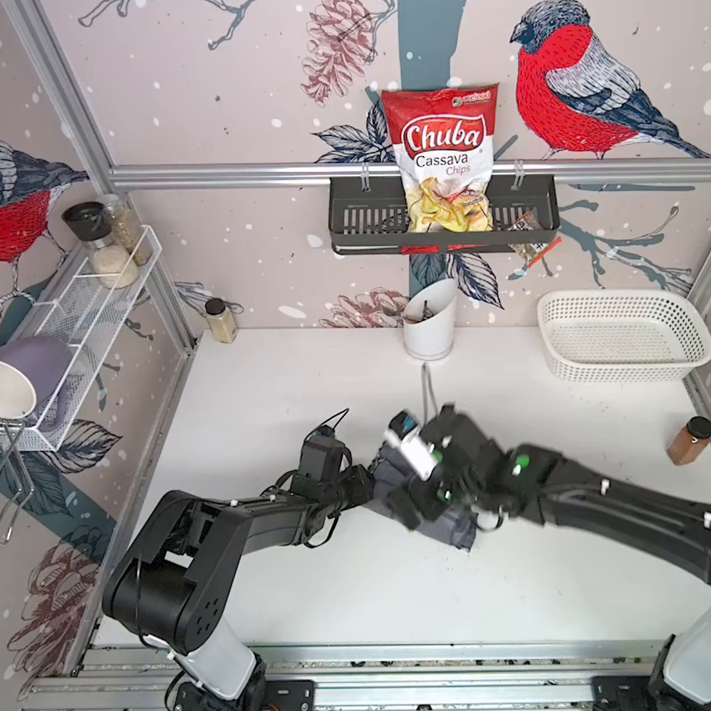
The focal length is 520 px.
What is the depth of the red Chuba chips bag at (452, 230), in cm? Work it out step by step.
Real size ≈ 13.7 cm
Opposite edges: (413, 231), (491, 230)
Size in pixels = √((491 - 413)² + (231 - 230)²) = 78 px
Depth = focal length × real size / size in pixels = 520 × 13.7 / 78 = 91.3 cm
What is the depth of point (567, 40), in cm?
82.0
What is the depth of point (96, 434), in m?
0.95
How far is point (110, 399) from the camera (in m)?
0.99
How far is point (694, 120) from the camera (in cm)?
91.3
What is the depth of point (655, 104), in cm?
90.0
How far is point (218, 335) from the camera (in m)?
1.23
